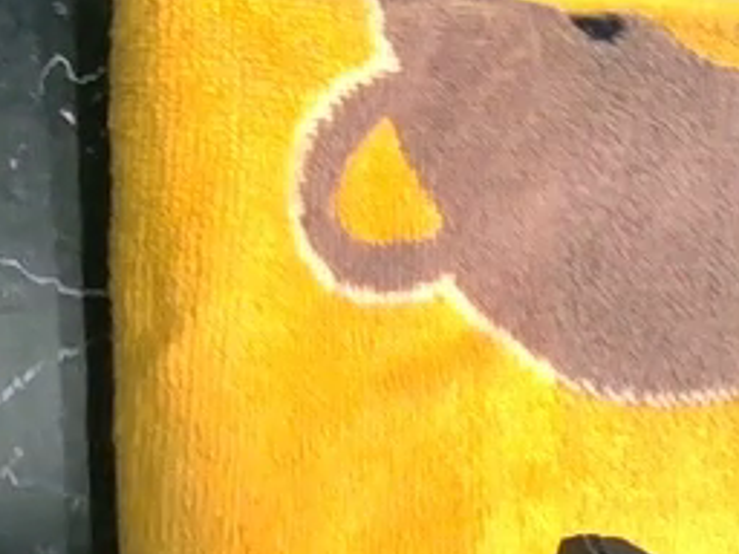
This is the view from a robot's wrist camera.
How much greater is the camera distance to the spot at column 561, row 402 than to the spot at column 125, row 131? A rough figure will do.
around 35 mm
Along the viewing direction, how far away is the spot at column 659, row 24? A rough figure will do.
around 231 mm
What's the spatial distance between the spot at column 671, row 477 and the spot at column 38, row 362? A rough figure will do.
around 115 mm
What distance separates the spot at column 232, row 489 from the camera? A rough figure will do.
around 180 mm
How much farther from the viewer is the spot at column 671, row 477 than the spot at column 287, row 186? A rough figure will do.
around 39 mm
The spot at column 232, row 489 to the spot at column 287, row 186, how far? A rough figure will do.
around 45 mm
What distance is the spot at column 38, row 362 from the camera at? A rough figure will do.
around 183 mm
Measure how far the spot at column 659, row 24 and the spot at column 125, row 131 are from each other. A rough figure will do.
around 103 mm
